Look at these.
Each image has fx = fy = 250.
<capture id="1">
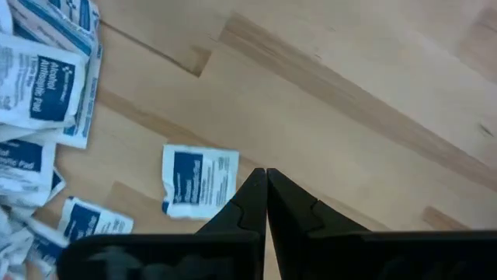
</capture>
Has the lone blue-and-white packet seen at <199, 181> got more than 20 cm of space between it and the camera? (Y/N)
N
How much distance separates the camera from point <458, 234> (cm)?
approximately 3.7 cm
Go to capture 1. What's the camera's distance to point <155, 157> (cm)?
approximately 16.7 cm
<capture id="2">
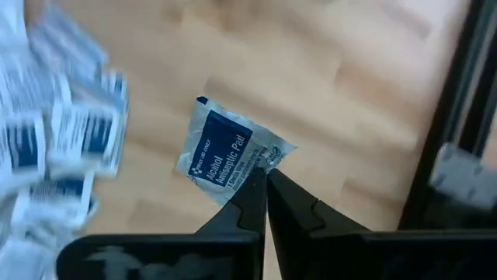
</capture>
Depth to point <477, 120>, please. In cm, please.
approximately 34.1 cm
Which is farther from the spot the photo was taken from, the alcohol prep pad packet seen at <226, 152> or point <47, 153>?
point <47, 153>
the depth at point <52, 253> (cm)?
approximately 20.8 cm
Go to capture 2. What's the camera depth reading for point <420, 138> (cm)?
approximately 32.7 cm
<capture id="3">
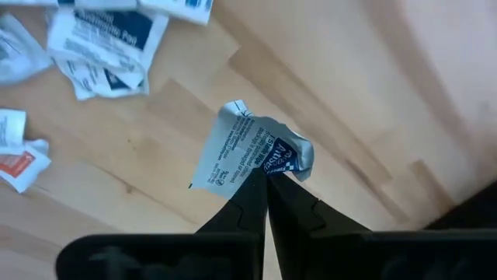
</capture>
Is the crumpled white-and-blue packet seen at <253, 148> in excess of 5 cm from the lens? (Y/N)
Y
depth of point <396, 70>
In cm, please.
approximately 18.3 cm
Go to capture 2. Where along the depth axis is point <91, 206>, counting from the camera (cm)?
approximately 22.3 cm
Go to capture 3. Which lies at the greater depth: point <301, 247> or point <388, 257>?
point <301, 247>
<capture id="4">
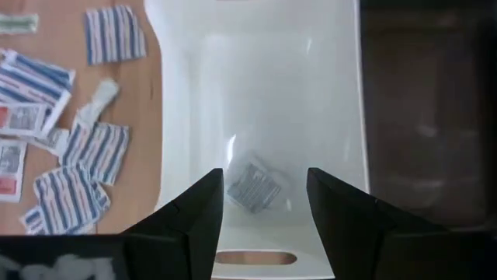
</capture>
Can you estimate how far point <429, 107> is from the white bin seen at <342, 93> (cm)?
approximately 7.7 cm
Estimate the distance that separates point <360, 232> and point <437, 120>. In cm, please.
approximately 20.4 cm
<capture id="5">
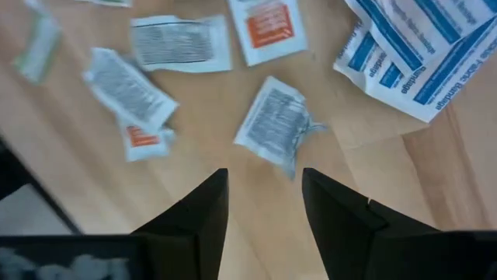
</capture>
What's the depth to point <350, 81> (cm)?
approximately 12.6 cm
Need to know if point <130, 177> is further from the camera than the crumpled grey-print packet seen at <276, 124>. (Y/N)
Y
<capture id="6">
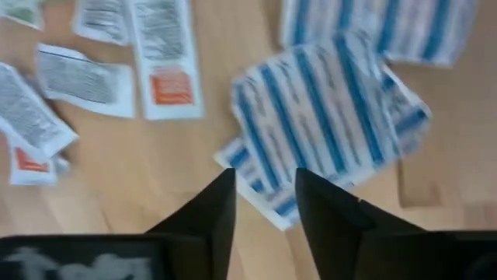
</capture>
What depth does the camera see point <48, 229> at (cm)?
approximately 19.0 cm
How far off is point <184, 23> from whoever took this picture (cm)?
approximately 11.3 cm
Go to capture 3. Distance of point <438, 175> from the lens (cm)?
approximately 24.6 cm
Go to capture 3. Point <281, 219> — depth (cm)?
approximately 8.1 cm
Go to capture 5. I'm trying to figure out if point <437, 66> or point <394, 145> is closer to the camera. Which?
point <437, 66>
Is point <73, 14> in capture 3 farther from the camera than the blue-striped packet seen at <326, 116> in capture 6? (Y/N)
Y
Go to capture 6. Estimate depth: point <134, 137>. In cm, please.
approximately 14.1 cm
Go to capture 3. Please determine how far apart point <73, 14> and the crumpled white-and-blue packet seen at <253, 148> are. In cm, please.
approximately 11.9 cm
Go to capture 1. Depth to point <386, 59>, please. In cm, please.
approximately 15.5 cm
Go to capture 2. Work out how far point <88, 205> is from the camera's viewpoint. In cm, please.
approximately 22.1 cm
